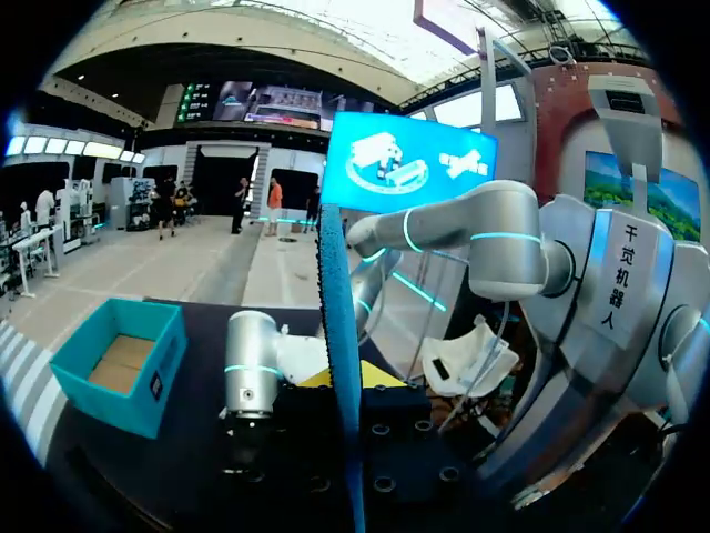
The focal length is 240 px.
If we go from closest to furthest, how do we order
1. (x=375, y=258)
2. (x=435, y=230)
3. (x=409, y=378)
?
(x=435, y=230) → (x=375, y=258) → (x=409, y=378)

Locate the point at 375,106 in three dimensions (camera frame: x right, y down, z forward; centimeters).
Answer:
(70.9, -524.8, 606.7)

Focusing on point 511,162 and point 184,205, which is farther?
point 184,205

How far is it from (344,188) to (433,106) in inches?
123.07

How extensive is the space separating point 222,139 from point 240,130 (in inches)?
25.27

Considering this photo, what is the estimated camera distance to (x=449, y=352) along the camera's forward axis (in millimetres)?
1414

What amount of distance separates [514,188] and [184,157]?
822.5cm

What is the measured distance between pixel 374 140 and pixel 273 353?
4.393ft

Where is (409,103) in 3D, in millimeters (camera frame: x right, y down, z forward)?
(1587, -4699, 5201)

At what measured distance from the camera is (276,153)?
6635 millimetres

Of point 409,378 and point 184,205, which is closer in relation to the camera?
point 409,378

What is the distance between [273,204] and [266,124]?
105.19 inches

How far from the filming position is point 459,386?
1169 millimetres

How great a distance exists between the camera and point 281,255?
4.52 m

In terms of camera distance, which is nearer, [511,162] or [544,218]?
[544,218]

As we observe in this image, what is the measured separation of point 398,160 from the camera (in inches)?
50.24

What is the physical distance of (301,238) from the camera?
20.998 feet

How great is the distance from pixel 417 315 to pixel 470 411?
71.37 inches

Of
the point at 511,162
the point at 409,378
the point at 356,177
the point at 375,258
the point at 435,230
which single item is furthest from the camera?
the point at 511,162

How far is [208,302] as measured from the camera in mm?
2319

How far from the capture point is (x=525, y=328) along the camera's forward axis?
5.495ft

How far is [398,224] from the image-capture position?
48.9 cm

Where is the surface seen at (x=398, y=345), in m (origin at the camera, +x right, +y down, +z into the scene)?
(0.453, 0.731, 2.219)
